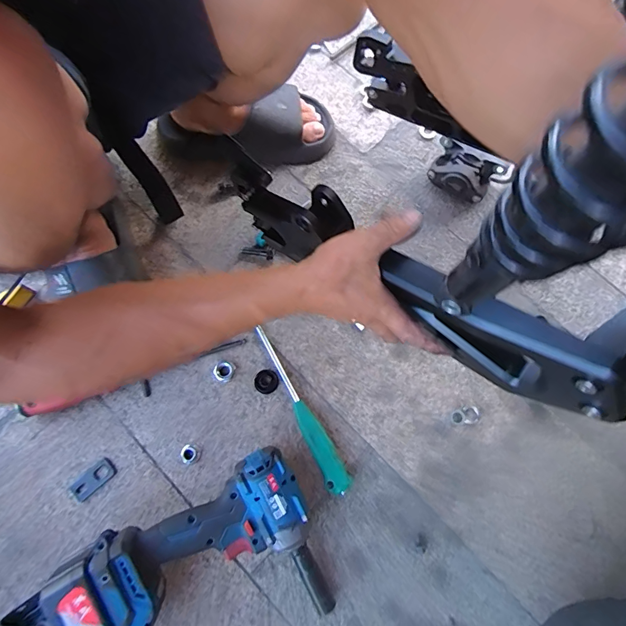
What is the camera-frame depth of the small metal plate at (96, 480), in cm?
48.6
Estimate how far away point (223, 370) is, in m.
0.518
